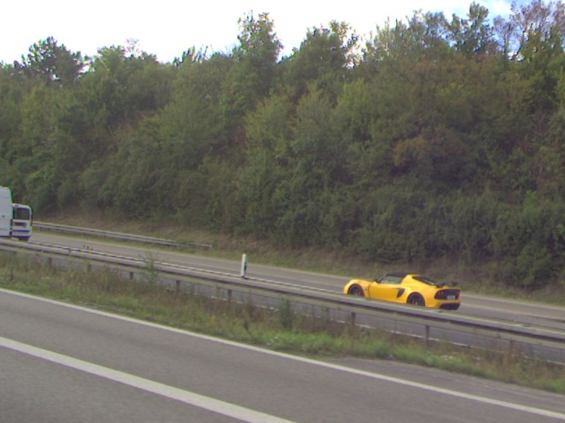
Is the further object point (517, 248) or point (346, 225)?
point (346, 225)

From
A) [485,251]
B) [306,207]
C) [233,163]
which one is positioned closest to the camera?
[485,251]

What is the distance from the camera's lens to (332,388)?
879 cm

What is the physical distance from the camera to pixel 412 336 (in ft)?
50.0

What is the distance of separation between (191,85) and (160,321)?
45919 mm

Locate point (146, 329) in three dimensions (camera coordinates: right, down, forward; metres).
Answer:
(-2.15, 1.87, 12.52)

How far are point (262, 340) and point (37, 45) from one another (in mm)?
81081

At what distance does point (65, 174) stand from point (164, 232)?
11.9 m

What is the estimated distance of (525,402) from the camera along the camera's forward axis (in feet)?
29.7

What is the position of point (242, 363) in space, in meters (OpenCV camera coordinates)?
(-0.50, 1.95, 9.91)

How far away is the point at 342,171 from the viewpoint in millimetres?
49227

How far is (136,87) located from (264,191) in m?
26.7

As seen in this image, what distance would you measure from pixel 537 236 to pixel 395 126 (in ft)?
45.0

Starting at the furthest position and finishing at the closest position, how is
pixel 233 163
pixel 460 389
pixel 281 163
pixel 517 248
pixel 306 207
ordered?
pixel 233 163 > pixel 281 163 > pixel 306 207 > pixel 517 248 > pixel 460 389

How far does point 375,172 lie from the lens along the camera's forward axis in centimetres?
4551

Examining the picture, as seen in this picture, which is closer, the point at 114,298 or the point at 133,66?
the point at 114,298

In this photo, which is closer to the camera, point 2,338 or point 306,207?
point 2,338

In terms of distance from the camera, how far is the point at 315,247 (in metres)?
45.5

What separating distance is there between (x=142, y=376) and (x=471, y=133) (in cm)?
3971

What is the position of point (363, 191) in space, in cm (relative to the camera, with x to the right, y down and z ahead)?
(513, -118, 4583)

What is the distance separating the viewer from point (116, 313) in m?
15.0

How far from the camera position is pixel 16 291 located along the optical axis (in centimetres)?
1653

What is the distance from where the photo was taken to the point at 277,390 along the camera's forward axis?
324 inches
